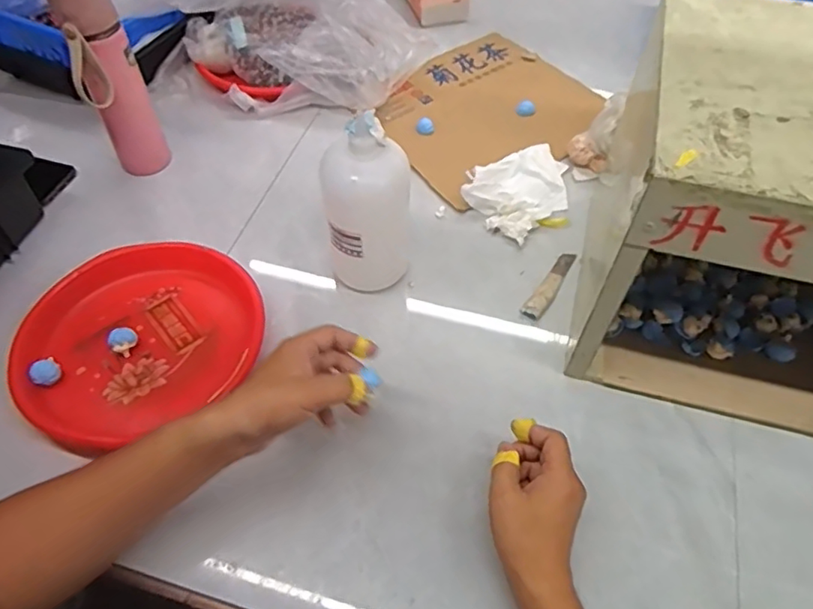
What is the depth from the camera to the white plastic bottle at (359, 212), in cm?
64.6
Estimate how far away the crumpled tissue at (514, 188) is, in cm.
78.8
